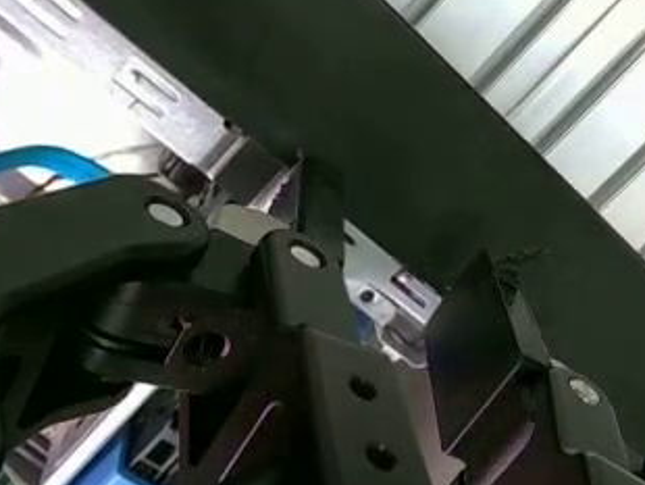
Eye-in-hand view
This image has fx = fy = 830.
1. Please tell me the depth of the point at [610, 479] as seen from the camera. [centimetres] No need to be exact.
Roughly 10 centimetres.
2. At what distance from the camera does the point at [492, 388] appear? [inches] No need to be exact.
Roughly 5 inches.
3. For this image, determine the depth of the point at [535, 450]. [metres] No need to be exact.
Roughly 0.11 metres.
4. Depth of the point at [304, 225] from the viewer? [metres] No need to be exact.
Roughly 0.13 metres.
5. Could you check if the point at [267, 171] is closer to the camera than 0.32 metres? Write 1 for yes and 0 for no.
1
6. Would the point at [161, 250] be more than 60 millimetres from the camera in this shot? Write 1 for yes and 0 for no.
1
